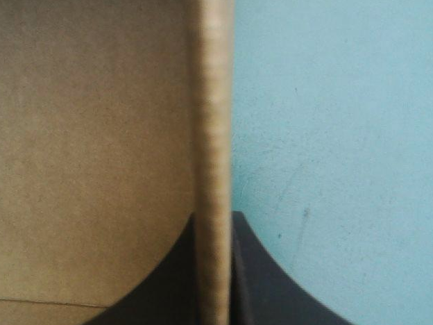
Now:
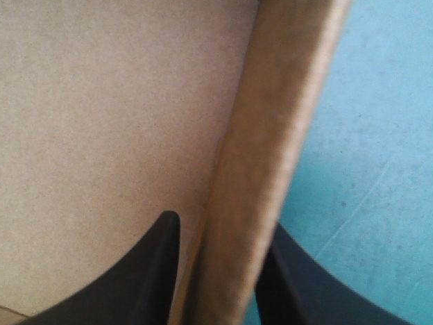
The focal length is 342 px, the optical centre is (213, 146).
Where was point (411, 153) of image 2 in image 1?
[242, 131]
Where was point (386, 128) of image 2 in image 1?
[233, 122]
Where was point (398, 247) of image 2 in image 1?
[239, 166]
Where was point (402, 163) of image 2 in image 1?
[239, 134]
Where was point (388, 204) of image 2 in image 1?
[235, 149]
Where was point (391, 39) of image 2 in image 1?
[234, 93]
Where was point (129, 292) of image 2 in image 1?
on the gripper
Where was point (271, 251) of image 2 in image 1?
on the gripper
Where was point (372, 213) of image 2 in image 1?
[230, 153]
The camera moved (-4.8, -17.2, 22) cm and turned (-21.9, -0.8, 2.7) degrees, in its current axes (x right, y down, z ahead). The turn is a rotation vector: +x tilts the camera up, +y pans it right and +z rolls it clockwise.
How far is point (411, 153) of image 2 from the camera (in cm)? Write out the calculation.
Match in image 1: (242, 131)
Lens distortion: small
Corrected for the turn = (242, 131) rotated by (21.9, 0.8, -2.7) degrees = (246, -11)
Shift in x = 246 - 411 = -165 px
Pixels from centre = 246 - 213 = 33 px
Depth = (focal length * move right - pixels from centre * move ahead) / shift = (342 * (-4.8) - 33 * 22) / (-165) = (-1641.6 - 726) / (-165) = -2367.6 / (-165) = 14.3 cm
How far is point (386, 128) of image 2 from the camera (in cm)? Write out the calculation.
Match in image 1: (233, 122)
Lens distortion: small
Corrected for the turn = (233, 122) rotated by (21.9, 0.8, -2.7) degrees = (236, -21)
Shift in x = 236 - 386 = -150 px
Pixels from centre = 236 - 213 = 23 px
Depth = (focal length * move right - pixels from centre * move ahead) / shift = (342 * (-4.8) - 23 * 22) / (-150) = (-1641.6 - 506) / (-150) = -2147.6 / (-150) = 14.3 cm
